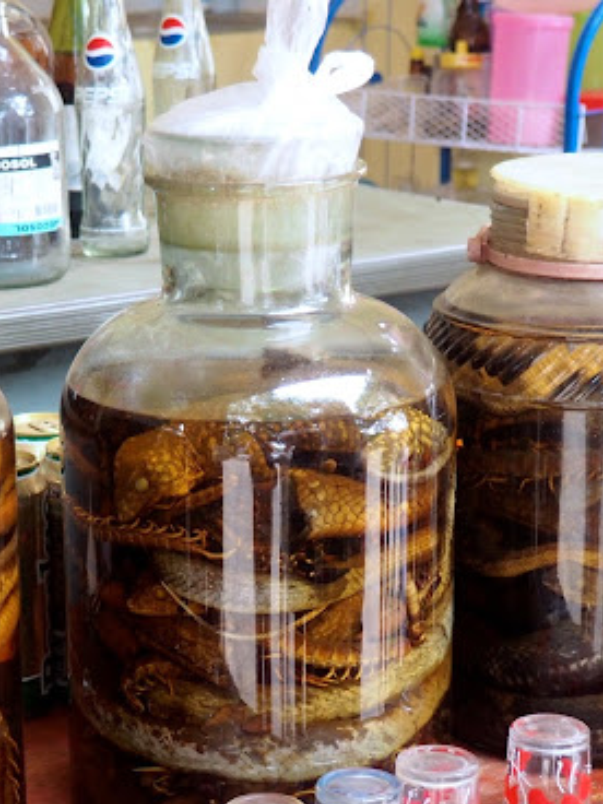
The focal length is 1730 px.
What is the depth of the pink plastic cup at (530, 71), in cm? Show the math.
Opposite edges: (533, 12), (522, 151)
Actual span ≈ 23.8 cm
Span in the image = √((533 - 522)² + (151 - 12)²) = 139 px
Depth = focal length · actual span / span in the image = 1730 · 23.8 / 139 = 296.2 cm
